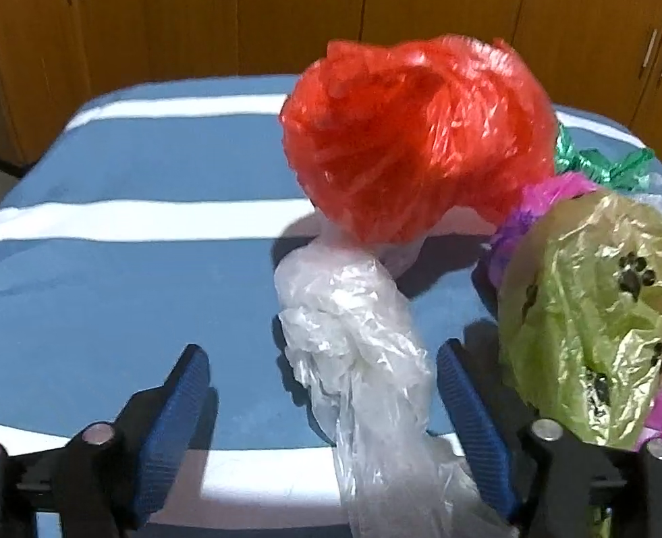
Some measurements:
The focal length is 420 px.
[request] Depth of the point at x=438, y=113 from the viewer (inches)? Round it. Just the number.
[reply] 5
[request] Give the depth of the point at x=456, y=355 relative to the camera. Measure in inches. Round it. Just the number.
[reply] 4
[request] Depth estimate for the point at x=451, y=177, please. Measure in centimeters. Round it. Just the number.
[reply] 12
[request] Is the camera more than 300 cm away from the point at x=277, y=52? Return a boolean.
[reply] false
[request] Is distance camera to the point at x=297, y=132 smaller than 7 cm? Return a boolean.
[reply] false
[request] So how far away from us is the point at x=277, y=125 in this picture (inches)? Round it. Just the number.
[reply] 11
